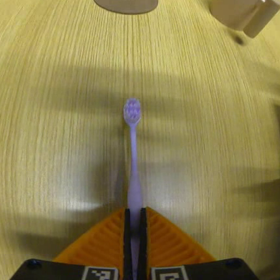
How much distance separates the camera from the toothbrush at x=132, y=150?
159 millimeters.

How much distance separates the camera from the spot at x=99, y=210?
158 millimeters.

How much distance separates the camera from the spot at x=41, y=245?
140 millimeters.

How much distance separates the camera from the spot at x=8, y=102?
164 millimeters.

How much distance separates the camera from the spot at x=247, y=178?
191 millimeters.

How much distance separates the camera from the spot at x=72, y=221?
151 millimeters.

